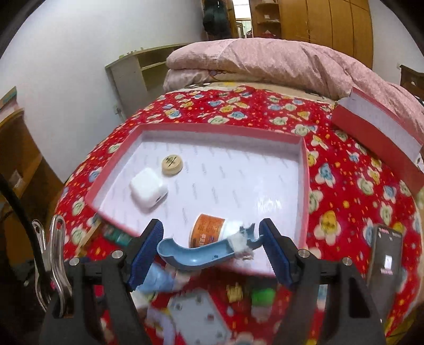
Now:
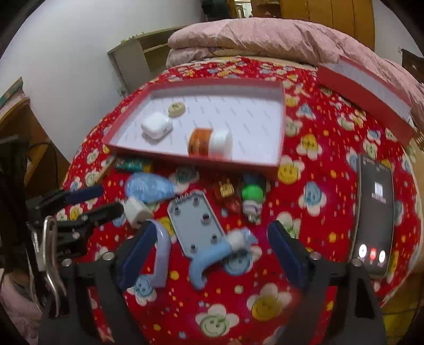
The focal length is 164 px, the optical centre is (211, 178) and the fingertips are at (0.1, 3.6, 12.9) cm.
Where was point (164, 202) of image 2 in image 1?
[163, 293]
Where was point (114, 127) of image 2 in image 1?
[100, 176]
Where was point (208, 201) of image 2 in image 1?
[213, 300]
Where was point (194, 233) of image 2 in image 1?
[198, 329]
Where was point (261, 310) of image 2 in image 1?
out of view
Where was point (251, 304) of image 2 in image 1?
out of view
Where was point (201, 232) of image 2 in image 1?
[206, 330]
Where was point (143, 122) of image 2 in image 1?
[132, 181]
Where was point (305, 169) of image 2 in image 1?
[321, 258]
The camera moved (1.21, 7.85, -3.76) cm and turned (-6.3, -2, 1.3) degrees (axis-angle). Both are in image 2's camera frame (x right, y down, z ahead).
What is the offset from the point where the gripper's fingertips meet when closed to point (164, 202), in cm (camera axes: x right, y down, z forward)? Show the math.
Match in image 1: (163, 293)
Lens distortion: too large to triangulate
Depth ≈ 18.8 cm
Right of the camera ≈ -5.6 cm
Down from the camera ≈ 2.9 cm
Offset = (right, down, depth) - fingertips = (-5.6, 2.9, 18.8) - (0.1, 3.6, 12.9) = (-5.7, -0.7, 5.9) cm
Is that point where the fingertips would close? no
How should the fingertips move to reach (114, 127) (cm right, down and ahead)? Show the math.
Match in image 1: (100, 176)
Lens distortion: too large to triangulate
Depth ≈ 25.5 cm
Right of the camera ≈ -18.3 cm
Down from the camera ≈ -9.5 cm
Offset = (right, down, depth) - fingertips = (-18.3, -9.5, 25.5) - (0.1, 3.6, 12.9) = (-18.4, -13.1, 12.6) cm
Is that point where the fingertips would close? no
